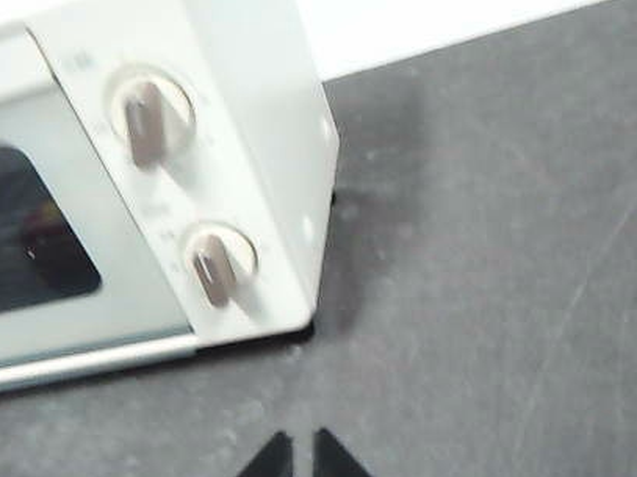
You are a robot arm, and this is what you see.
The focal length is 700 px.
Say the depth of the oven @ (53, 175). (Unit: cm) Just the number.
32.2

Could you estimate how far the point at (115, 52) is from the camera in cm? Just the number.
28.4

Guess how far the point at (219, 118) is from the lens. (Unit: cm) Just the number.
29.7

I need the actual distance from the point at (115, 52) to the oven @ (53, 175), not the on-screen one. (Unit: cm) Just the number.
7.1

distance the point at (89, 130) and the point at (219, 118)
(Unit: cm) Just the number.
5.8

Range to the point at (583, 125) in cm? Just the number.
50.2

